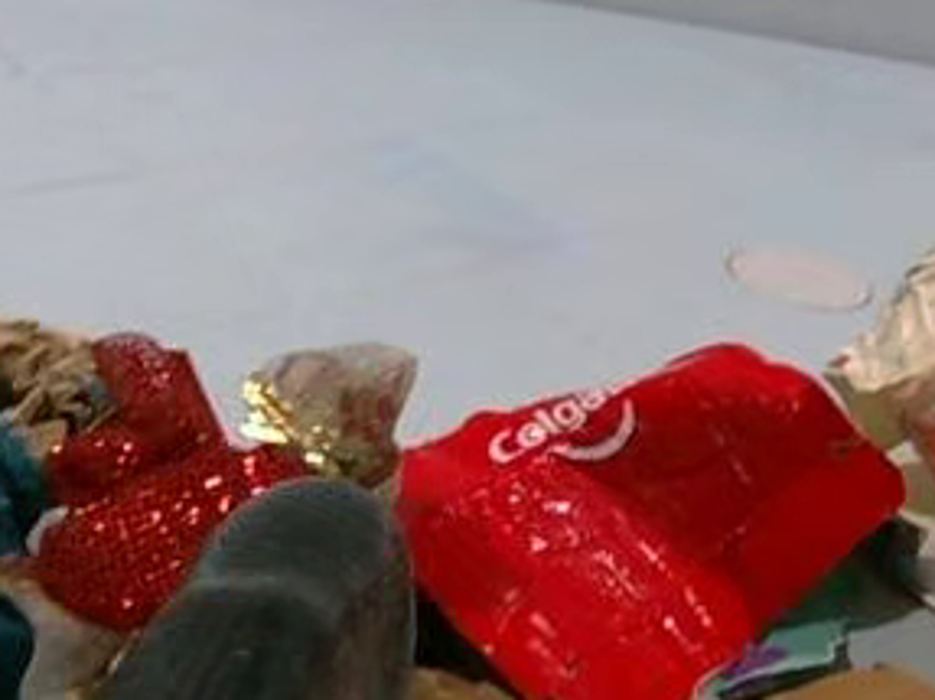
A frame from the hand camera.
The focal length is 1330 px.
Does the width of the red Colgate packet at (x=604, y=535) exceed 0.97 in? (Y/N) Y
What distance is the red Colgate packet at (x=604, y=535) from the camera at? Looks like 24.0 cm.
